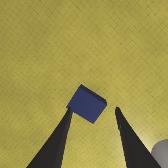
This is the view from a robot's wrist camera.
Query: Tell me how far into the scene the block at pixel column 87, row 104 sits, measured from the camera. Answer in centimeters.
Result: around 16.2 centimeters
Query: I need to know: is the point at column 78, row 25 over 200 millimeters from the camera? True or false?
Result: false
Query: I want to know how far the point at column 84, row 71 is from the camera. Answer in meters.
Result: around 0.177 meters
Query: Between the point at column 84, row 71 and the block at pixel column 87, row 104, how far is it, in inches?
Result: around 2.4 inches
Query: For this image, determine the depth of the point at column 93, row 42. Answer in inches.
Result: around 6.5 inches
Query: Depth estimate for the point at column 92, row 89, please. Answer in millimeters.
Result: around 182 millimeters
